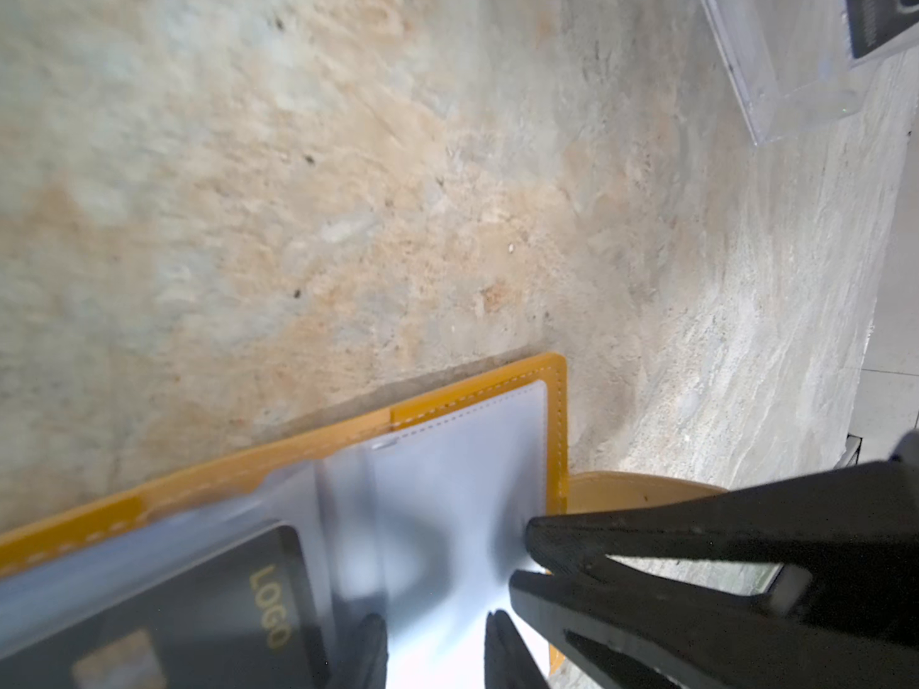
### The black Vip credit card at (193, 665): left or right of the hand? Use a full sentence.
The black Vip credit card at (193, 665) lies to the gripper's left.

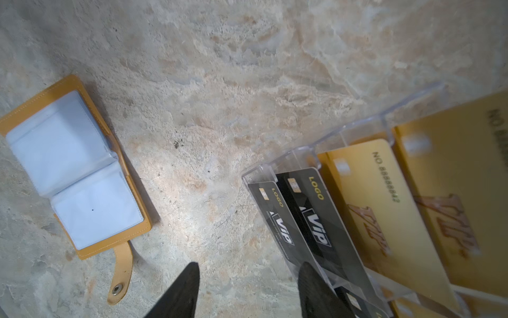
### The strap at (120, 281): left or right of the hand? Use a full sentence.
The strap at (120, 281) lies to the gripper's left.

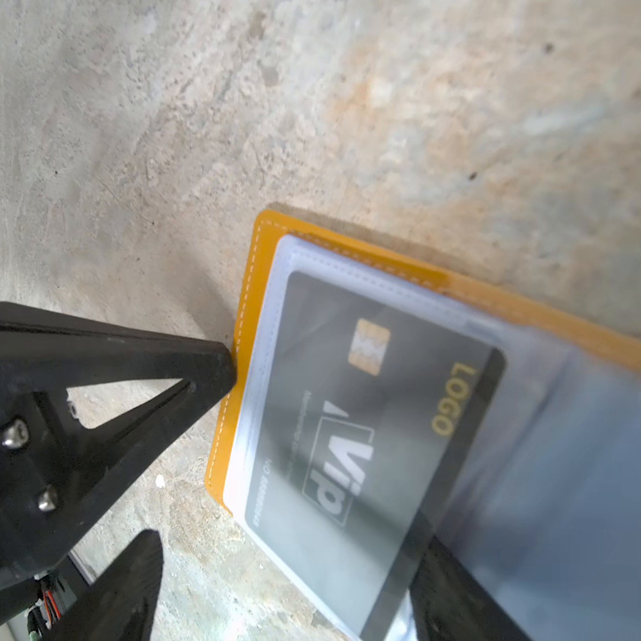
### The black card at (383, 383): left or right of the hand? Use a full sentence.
The black card at (383, 383) lies to the gripper's right.

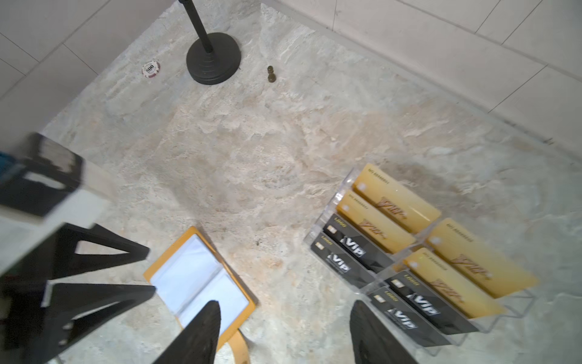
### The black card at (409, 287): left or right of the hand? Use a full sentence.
The black card at (409, 287) lies to the gripper's right.

